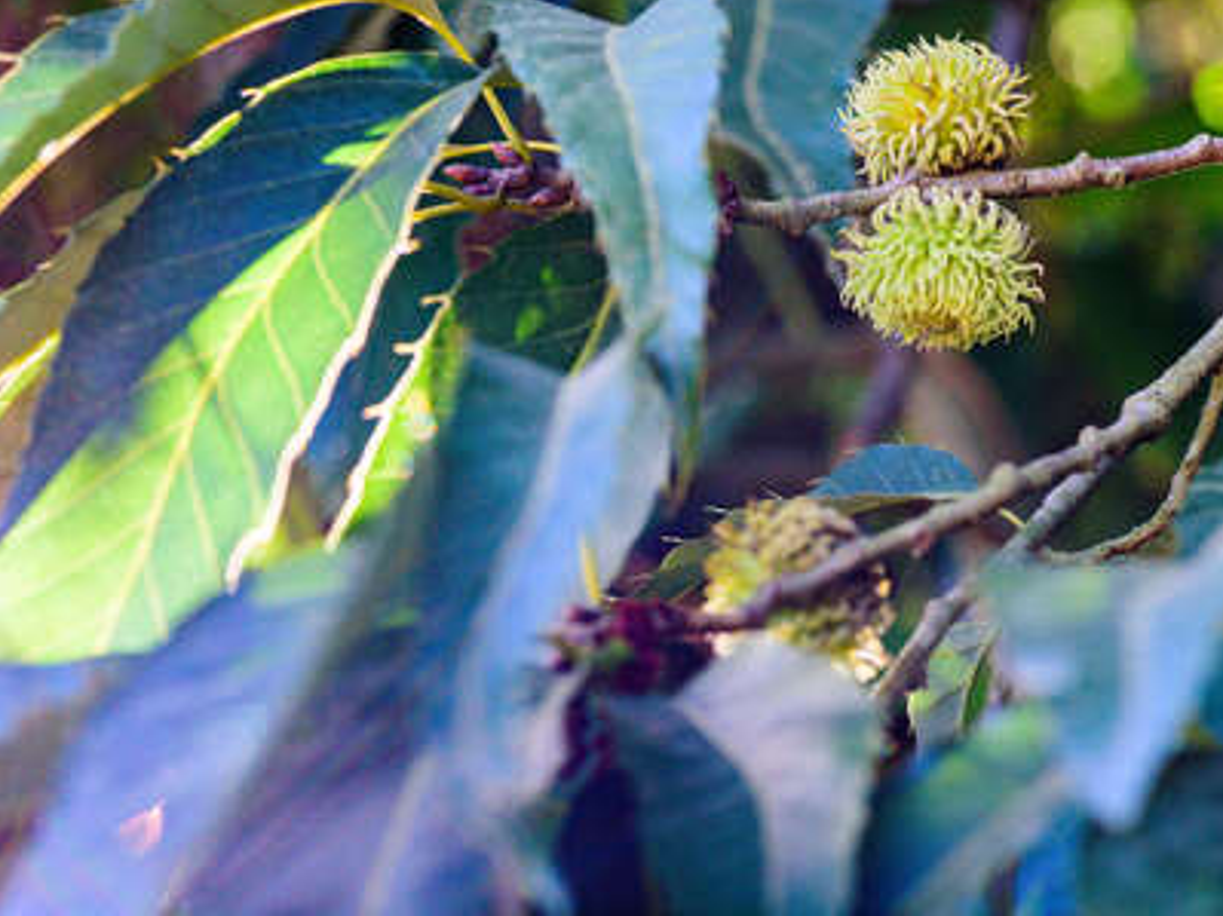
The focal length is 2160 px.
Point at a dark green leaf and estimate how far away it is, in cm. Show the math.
Location: (206, 415)
Edge pixels: (22, 660), (476, 78)
Span in the image = sqrt((476 - 22)^2 + (660 - 78)^2) = 738 px
Real span: about 8.2 cm
Depth = focal length * real span / span in the image = 2160 * 8.2 / 738 = 24.0 cm
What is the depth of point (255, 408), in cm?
24.4
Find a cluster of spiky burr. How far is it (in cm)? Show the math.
Location: (939, 225)
Edge pixels: (933, 41), (945, 347)
Span in the image = sqrt((945 - 933)^2 + (347 - 41)^2) = 306 px
Real span: about 4.0 cm
Depth = focal length * real span / span in the image = 2160 * 4.0 / 306 = 28.2 cm
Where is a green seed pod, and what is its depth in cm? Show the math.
Location: (942, 271)
Edge pixels: (832, 255), (1040, 289)
Span in the image = sqrt((1040 - 832)^2 + (289 - 255)^2) = 211 px
Real span: about 2.7 cm
Depth = focal length * real span / span in the image = 2160 * 2.7 / 211 = 27.6 cm
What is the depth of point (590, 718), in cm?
22.1
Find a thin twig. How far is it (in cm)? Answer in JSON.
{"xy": [1074, 170], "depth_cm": 26.5}
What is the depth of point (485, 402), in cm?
22.0
